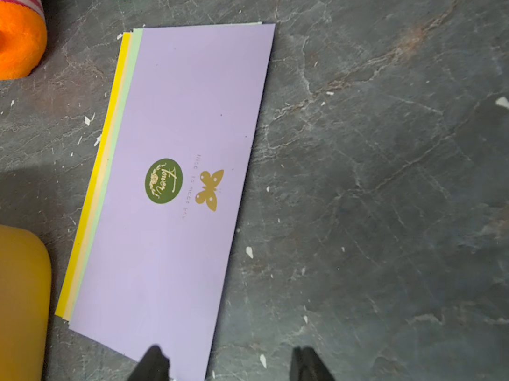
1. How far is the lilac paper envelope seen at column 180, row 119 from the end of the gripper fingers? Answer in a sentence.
The Euclidean distance from the gripper fingertips to the lilac paper envelope is 16.9cm.
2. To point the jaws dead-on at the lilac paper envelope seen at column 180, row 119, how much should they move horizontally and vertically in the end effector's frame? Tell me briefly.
Move 4.3cm to the left and 2.3cm up.
